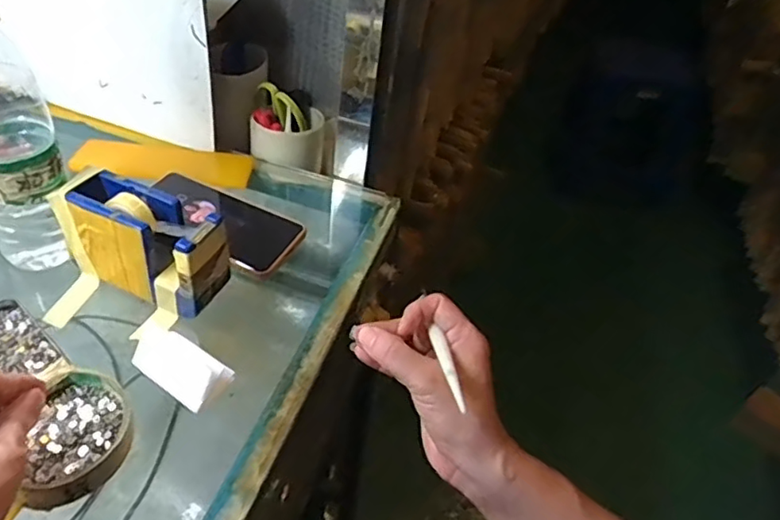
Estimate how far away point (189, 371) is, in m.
0.390
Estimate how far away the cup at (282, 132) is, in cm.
65.4
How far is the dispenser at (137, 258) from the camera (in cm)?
46.2
